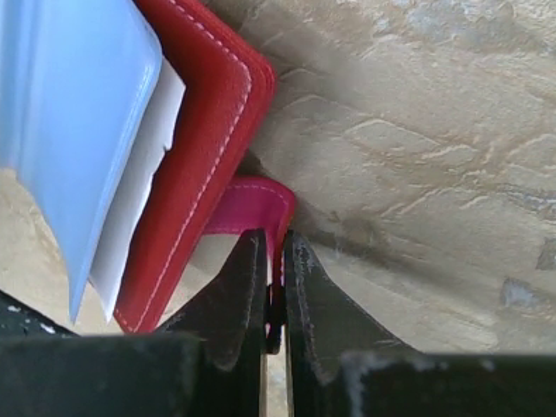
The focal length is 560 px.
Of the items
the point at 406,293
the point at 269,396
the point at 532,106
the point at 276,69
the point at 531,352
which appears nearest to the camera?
the point at 531,352

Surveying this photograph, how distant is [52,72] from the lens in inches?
5.58

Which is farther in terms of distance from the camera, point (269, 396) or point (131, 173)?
point (269, 396)

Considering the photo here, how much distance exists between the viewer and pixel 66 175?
0.148m

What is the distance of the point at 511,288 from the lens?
0.444 feet

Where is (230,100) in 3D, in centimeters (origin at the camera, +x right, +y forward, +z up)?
(-1.0, 11.3, 2.2)

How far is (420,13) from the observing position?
109 millimetres

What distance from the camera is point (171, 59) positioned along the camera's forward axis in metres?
0.119

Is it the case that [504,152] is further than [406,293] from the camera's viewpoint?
No

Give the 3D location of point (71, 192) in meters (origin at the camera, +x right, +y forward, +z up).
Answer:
(-0.055, 0.148, 0.004)

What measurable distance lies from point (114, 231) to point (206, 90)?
0.047m

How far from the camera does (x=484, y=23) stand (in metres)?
0.105

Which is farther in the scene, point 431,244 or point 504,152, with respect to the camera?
point 431,244

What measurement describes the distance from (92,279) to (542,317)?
11.8cm

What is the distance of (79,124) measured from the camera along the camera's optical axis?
137 millimetres

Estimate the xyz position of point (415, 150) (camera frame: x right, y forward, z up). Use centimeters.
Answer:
(3.2, 12.6, 1.3)

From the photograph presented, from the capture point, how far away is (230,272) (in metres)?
0.112

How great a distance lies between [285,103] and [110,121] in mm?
41

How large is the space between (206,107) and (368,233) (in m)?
0.056

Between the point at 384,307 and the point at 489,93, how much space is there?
0.070 metres

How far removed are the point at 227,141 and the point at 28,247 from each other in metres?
0.146

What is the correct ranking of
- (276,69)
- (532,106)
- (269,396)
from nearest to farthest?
1. (532,106)
2. (276,69)
3. (269,396)

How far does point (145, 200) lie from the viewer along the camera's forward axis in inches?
5.00
